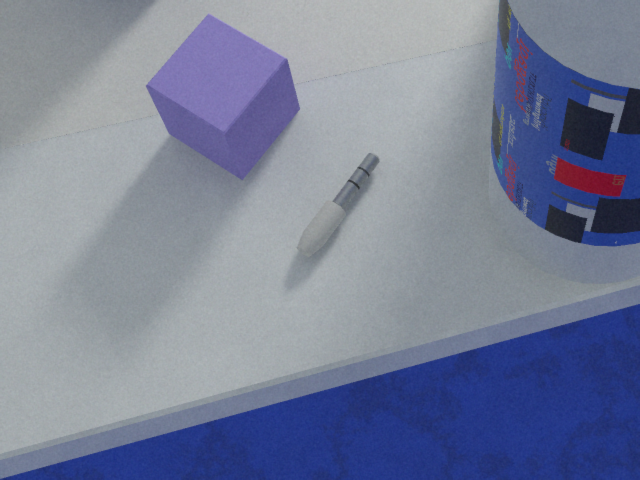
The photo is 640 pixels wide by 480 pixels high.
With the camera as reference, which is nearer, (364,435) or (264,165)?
(264,165)

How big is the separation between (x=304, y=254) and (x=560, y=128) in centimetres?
15.3

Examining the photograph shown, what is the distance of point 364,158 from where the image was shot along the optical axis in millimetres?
487

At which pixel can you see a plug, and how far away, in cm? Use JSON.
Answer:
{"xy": [335, 209], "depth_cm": 47.5}

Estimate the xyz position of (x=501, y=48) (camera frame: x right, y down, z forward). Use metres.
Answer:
(0.060, -0.063, 0.364)

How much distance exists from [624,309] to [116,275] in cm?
99.4

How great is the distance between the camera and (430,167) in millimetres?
489

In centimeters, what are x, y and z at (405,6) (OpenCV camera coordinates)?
(4.1, -11.1, 52.4)

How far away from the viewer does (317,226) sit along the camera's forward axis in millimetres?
472

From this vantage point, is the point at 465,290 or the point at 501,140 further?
the point at 465,290

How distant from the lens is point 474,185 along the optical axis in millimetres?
483

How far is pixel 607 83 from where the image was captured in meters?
0.321

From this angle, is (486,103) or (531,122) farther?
(486,103)

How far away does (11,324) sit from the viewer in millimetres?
482

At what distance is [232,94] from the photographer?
0.464 metres

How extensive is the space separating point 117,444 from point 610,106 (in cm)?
26.4

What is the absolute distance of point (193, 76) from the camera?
47.0 cm

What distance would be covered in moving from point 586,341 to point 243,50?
971 millimetres
